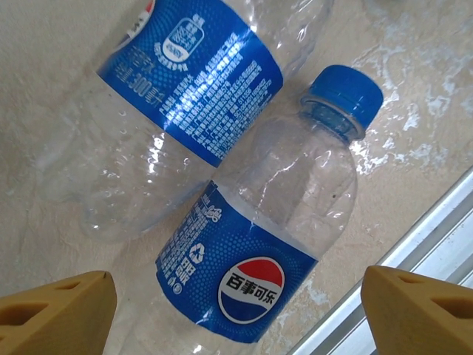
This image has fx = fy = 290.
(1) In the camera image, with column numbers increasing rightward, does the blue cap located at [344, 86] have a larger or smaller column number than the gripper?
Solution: larger
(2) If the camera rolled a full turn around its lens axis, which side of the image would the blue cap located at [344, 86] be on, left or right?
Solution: right
